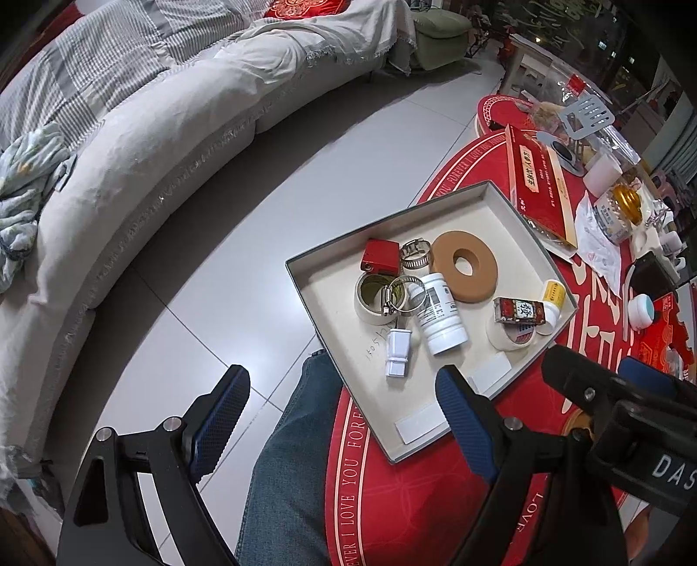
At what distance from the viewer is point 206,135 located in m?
0.547

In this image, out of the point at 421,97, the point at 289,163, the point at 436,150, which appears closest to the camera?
the point at 289,163

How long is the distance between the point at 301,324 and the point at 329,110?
3.264 feet

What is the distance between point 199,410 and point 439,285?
213 mm

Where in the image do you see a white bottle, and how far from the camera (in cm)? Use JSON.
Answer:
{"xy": [440, 314], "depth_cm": 22.3}

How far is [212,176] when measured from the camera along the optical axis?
2.867 feet

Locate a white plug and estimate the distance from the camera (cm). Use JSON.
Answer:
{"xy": [399, 353], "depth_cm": 22.1}

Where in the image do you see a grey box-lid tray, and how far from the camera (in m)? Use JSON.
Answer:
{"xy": [497, 227], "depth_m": 0.307}

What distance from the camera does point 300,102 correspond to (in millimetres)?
799

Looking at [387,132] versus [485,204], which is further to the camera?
[387,132]

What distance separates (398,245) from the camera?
0.274 metres

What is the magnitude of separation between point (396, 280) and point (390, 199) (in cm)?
71.0

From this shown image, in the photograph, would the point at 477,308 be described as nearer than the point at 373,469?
No

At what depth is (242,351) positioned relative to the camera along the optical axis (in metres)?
0.681

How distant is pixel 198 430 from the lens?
0.068 metres

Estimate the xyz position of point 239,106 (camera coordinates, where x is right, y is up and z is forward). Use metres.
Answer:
(-0.286, 0.536, 0.567)

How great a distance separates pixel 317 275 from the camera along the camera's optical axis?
0.914 feet

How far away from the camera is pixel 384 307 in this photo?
0.230 m

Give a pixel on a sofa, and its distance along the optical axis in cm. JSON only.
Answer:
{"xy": [152, 173], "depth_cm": 48.2}

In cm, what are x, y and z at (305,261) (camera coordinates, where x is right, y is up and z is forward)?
(-3.7, 3.5, 26.2)

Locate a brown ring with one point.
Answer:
(442, 261)

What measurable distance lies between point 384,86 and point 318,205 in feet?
3.253
